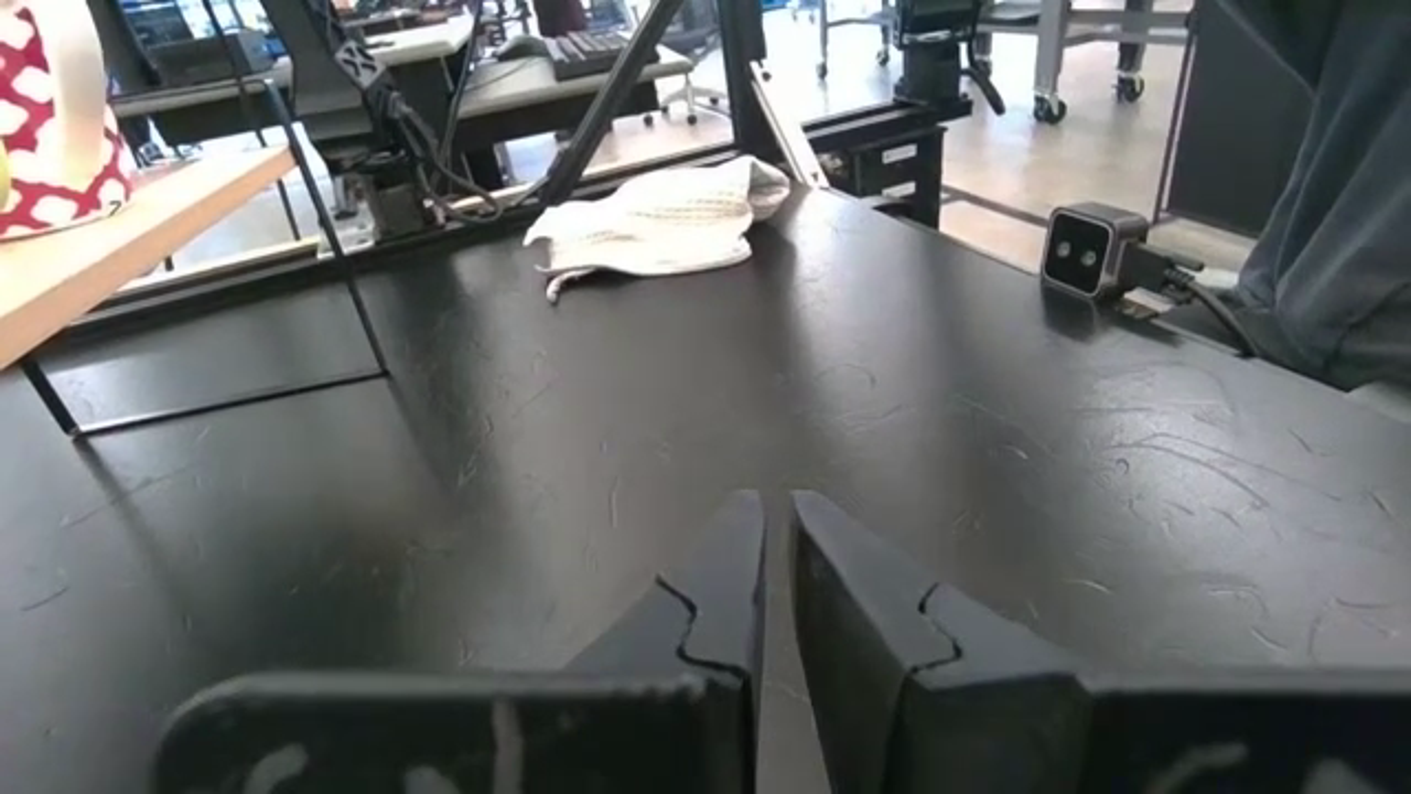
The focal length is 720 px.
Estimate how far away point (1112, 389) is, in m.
0.34
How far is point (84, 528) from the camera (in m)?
0.37
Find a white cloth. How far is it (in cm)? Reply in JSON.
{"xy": [664, 230], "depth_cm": 55.3}
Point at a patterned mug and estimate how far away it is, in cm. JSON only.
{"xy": [71, 188], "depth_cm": 28.3}
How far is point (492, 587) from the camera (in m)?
0.30
